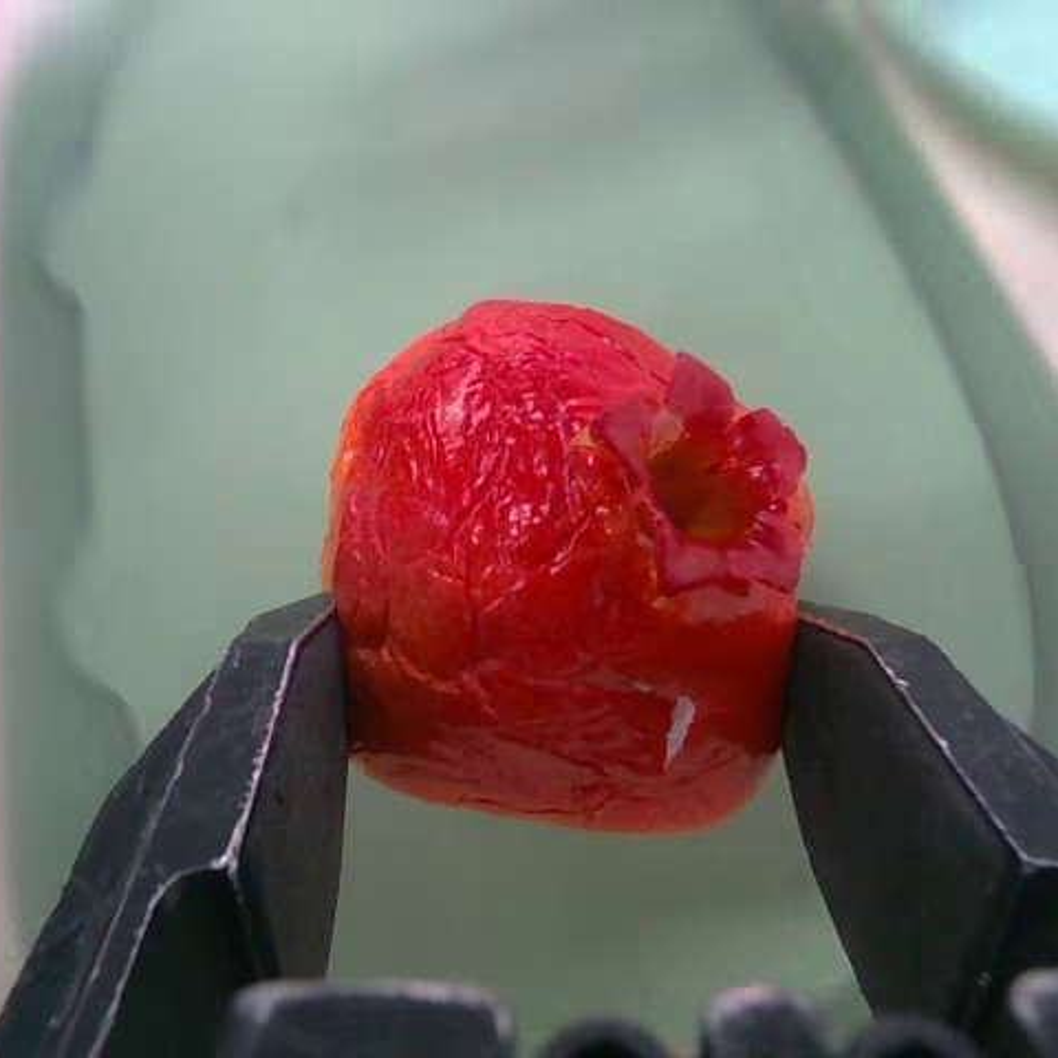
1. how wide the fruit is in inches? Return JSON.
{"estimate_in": 1.9}
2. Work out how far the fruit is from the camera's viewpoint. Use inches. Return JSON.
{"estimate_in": 3.0}
